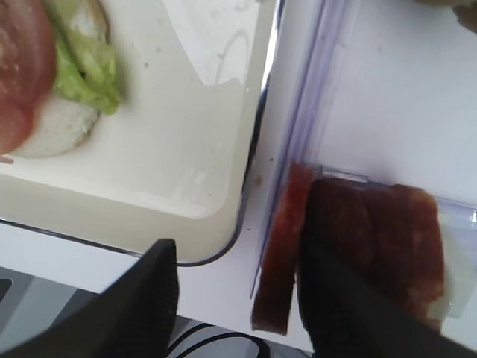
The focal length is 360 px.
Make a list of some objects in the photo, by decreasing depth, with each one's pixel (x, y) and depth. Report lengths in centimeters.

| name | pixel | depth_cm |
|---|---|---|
| white bread slice | [62, 125] | 15.8 |
| dark red meat slice | [16, 124] | 15.6 |
| clear plastic container | [389, 86] | 14.4 |
| green lettuce leaf | [86, 72] | 14.2 |
| white bread slice | [89, 19] | 13.8 |
| red tomato slice | [27, 53] | 13.5 |
| brown food piece | [342, 217] | 12.0 |
| brown food piece | [425, 287] | 10.7 |

